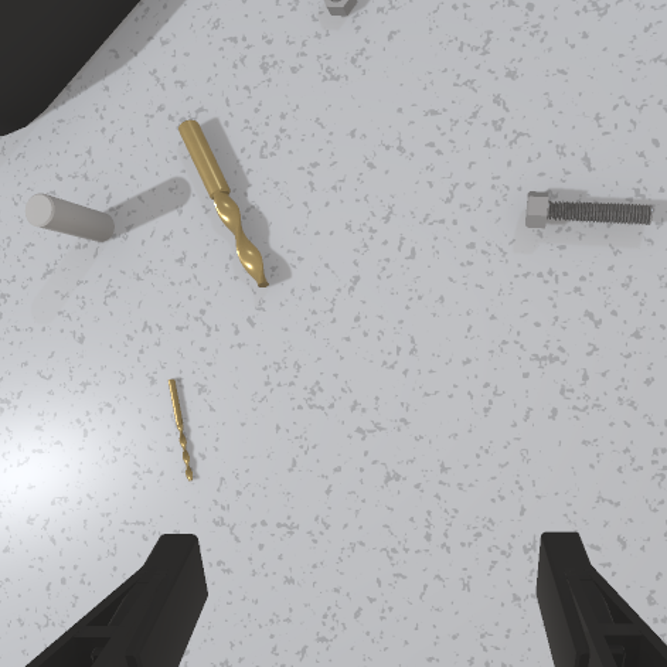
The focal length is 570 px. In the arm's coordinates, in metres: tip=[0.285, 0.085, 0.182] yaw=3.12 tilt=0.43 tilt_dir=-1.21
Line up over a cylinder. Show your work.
Cylinder: at (68, 218)
Going straight down, the gripper lands at: (453, 435)
Error right in the picture ~ -0.196 m
Error up in the picture ~ 0.116 m
Picture right, in the arm's axes = (cos(yaw), sin(yaw)) = (cos(3.12), sin(3.12)) = (-1.000, 0.022)
Picture up, in the arm's axes = (-sin(yaw), cos(yaw)) = (-0.022, -1.000)
Move = error right * picture right + error up * picture up = -0.196 * (-1.000, 0.022) + 0.116 * (-0.022, -1.000) = (0.193, -0.120) m
Goal = tip + move = (0.285, 0.085) + (0.193, -0.120) = (0.478, -0.035) m
Length of the move = sqrt(0.193**2 + (-0.120)**2) = 0.227 m
Lined up to begin with (within 0.02 m)? 0.227 >= 0.02, so no
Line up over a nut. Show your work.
Nut: at (339, 6)
Going straight down, the gripper lands at: (453, 435)
Error right in the picture ~ -0.056 m
Error up in the picture ~ 0.227 m
Picture right, in the arm's axes = (cos(yaw), sin(yaw)) = (cos(3.12), sin(3.12)) = (-1.000, 0.022)
Picture up, in the arm's axes = (-sin(yaw), cos(yaw)) = (-0.022, -1.000)
Move = error right * picture right + error up * picture up = -0.056 * (-1.000, 0.022) + 0.227 * (-0.022, -1.000) = (0.051, -0.228) m
Goal = tip + move = (0.285, 0.085) + (0.051, -0.228) = (0.336, -0.143) m
Length of the move = sqrt(0.051**2 + (-0.228)**2) = 0.234 m
Lined up to begin with (within 0.02 m)? 0.234 >= 0.02, so no
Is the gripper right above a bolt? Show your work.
Bolt: at (584, 211)
Going straight down, the gripper lands at: (453, 435)
Error right in the picture ~ 0.066 m
Error up in the picture ~ 0.109 m
Picture right, in the arm's axes = (cos(yaw), sin(yaw)) = (cos(3.12), sin(3.12)) = (-1.000, 0.022)
Picture up, in the arm's axes = (-sin(yaw), cos(yaw)) = (-0.022, -1.000)
Move = error right * picture right + error up * picture up = 0.066 * (-1.000, 0.022) + 0.109 * (-0.022, -1.000) = (-0.068, -0.108) m
Goal = tip + move = (0.285, 0.085) + (-0.068, -0.108) = (0.217, -0.023) m
Length of the move = sqrt((-0.068)**2 + (-0.108)**2) = 0.128 m
Lined up (within 0.02 m)? 0.128 >= 0.02, so no
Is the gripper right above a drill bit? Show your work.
Drill bit: at (180, 426)
Going straight down, the gripper lands at: (453, 435)
Error right in the picture ~ -0.152 m
Error up in the picture ~ 0.004 m
Picture right, in the arm's axes = (cos(yaw), sin(yaw)) = (cos(3.12), sin(3.12)) = (-1.000, 0.022)
Picture up, in the arm's axes = (-sin(yaw), cos(yaw)) = (-0.022, -1.000)
Move = error right * picture right + error up * picture up = -0.152 * (-1.000, 0.022) + 0.004 * (-0.022, -1.000) = (0.152, -0.007) m
Goal = tip + move = (0.285, 0.085) + (0.152, -0.007) = (0.437, 0.078) m
Length of the move = sqrt(0.152**2 + (-0.007)**2) = 0.152 m
Lined up (within 0.02 m)? 0.152 >= 0.02, so no
